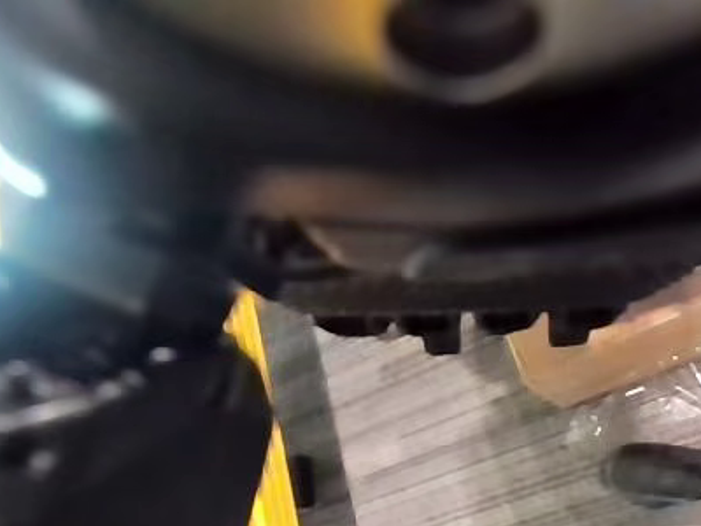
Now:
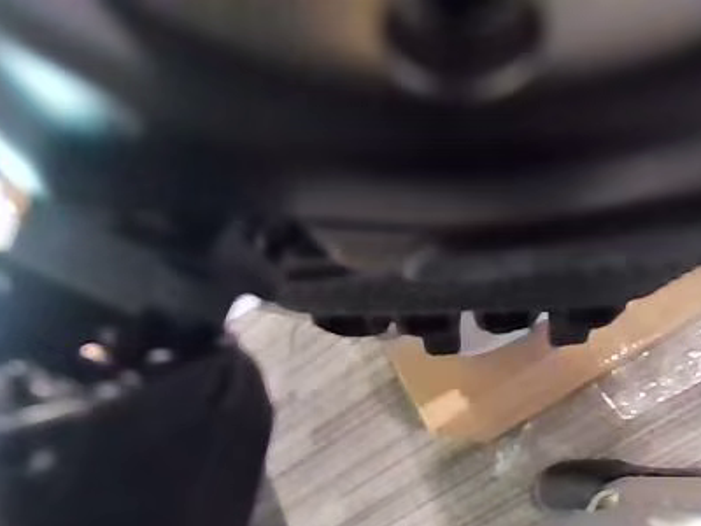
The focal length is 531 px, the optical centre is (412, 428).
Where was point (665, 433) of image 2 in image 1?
out of view
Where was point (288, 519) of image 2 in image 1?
[343, 451]
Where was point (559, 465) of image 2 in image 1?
[637, 445]
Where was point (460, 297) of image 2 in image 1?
on the gripper
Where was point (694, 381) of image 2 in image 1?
out of view
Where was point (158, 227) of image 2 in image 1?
on the gripper
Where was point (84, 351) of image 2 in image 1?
moved
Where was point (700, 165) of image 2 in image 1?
on the gripper
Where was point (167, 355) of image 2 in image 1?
on the gripper
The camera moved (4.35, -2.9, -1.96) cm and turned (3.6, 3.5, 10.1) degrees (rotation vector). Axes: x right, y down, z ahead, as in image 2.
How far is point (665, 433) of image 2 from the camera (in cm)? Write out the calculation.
Match in image 1: out of view, so can't triangulate
Depth ≈ 58.1 cm
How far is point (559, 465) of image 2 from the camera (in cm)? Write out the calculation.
Match in image 1: (637, 445)
Lens distortion: small
Corrected for the turn = (637, 445) rotated by (-3.6, -3.5, -10.1) degrees = (603, 441)
Parallax in x = 603 - 559 = 44 px
Pixels from centre = 603 - 412 = 191 px
Depth = (focal length * move right - pixels from centre * move ahead) / parallax = (531 * 4.35 - 191 * (-1.96)) / 44 = (2309.85 - (-374.36)) / 44 = 2684.21 / 44 = 61.0 cm
